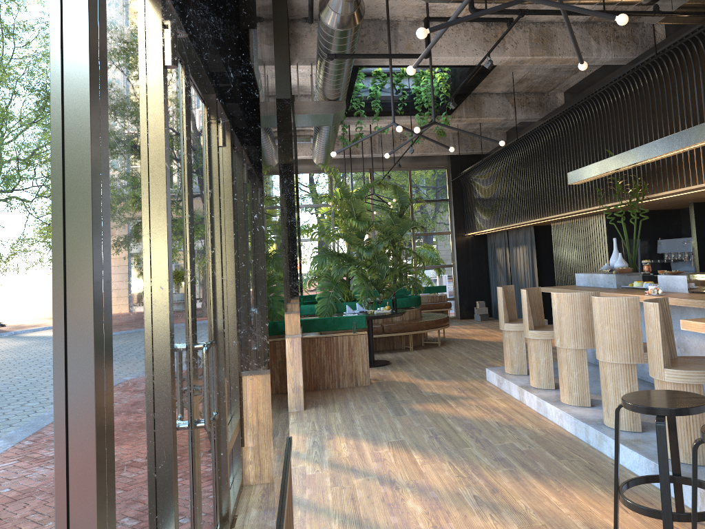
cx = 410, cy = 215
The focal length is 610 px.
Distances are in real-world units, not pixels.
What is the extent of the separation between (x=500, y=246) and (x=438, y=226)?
1.95m

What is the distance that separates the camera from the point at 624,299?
4435 mm

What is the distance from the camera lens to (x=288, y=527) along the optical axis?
2.00 metres

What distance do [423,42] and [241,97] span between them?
6.35 metres

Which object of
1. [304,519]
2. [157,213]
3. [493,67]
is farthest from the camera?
[493,67]

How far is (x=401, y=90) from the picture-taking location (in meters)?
10.5

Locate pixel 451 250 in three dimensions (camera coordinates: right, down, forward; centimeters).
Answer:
(100, 86, 1511)

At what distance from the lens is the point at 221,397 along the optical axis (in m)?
1.48

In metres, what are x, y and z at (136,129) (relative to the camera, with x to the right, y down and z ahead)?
(-0.67, -0.21, 1.50)

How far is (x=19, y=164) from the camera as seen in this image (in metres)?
1.18

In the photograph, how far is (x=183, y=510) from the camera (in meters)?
1.44

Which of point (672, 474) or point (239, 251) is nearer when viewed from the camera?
point (239, 251)

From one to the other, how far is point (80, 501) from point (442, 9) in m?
6.81

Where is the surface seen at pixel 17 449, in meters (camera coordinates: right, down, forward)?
(-0.72, 0.43, 1.13)

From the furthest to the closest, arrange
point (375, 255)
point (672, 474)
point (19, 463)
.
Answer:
1. point (375, 255)
2. point (672, 474)
3. point (19, 463)

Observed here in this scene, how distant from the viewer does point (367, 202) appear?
13806mm

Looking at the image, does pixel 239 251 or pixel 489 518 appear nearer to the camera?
pixel 239 251

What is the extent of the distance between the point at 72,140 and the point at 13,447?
67cm

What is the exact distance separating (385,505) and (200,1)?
3.17 meters

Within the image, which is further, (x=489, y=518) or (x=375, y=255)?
(x=375, y=255)

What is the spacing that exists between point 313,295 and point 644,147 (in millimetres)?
9655

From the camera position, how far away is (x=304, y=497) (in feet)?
12.8

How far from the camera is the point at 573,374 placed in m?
5.25
